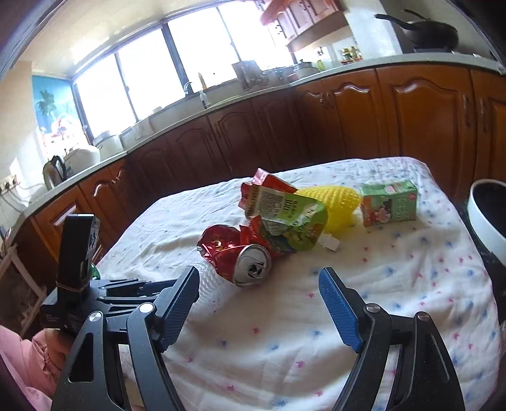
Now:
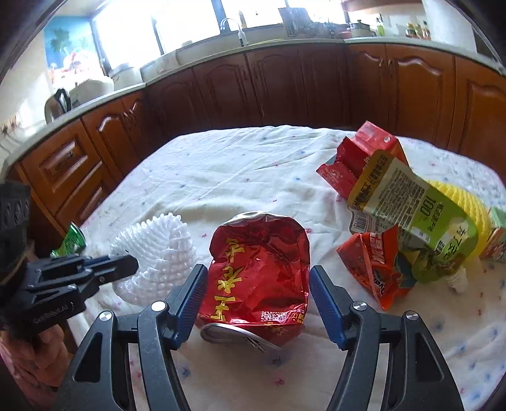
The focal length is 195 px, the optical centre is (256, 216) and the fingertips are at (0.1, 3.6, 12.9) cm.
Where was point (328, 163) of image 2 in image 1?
[241, 200]
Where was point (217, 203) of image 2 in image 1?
[186, 236]
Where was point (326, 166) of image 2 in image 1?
[240, 201]
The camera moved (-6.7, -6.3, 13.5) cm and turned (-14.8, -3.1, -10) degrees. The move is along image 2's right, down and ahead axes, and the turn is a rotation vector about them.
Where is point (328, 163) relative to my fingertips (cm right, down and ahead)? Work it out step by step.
Same point in image 1: (241, 200)
Lens distortion: too large to triangulate
Depth ~ 17.8 cm
Right of the camera ~ 7.0 cm
Down from the camera ~ -5.2 cm
Offset = (right, down, depth) - fingertips = (7.0, -5.2, 17.8) - (0.1, 3.6, 12.9) = (6.9, -8.8, 4.9) cm
Between the fingers? no
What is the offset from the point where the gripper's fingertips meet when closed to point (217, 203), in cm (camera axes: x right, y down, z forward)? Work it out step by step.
Same point in image 1: (186, 236)
Lens distortion: small
With the camera's turn undone = (186, 236) rotated by (14.8, 3.1, 10) degrees = (199, 174)
Shift in y = 174 - 203 = -29 px
Pixels from centre = 174 - 216 = -42 px
Depth = (focal length * move down - pixels from centre * move ahead) / shift = (195 * (-6.3) - (-42) * 13.5) / (-29) = (-1228.5 - (-567)) / (-29) = -661.5 / (-29) = 22.8 cm
Right of the camera = (x - centre x) * depth / focal length = (217 - 256) * 22.8 / 195 = -4.6 cm
Down from the camera = (y - centre y) * depth / focal length = (203 - 216) * 22.8 / 195 = -1.5 cm
Offset = (right, down, depth) - fingertips = (-4.6, -1.5, 22.8) - (0.1, 3.6, 12.9) = (-4.7, -5.1, 9.9) cm
Between the fingers? no
